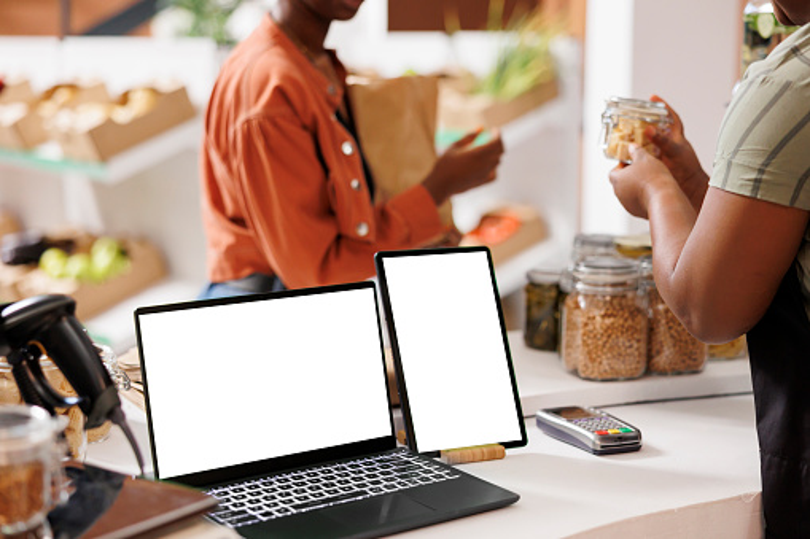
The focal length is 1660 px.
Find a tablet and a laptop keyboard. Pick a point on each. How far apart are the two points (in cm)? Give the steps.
Tablet: at (449, 348), depth ~ 199.7 cm
Laptop keyboard: at (322, 487), depth ~ 183.3 cm
Offset in the image plane ~ 20.5 cm
Depth offset = 199.7 - 183.3 = 16.4 cm
Total distance = sqrt(offset in the image plane**2 + depth offset**2) = sqrt(20.5**2 + 16.4**2) = 26.3 cm
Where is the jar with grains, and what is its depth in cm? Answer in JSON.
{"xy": [605, 321], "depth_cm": 220.8}
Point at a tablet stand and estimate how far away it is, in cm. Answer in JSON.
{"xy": [465, 452], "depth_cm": 195.0}
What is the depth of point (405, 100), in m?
2.581
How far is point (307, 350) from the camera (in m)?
1.907
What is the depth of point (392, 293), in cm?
198.0
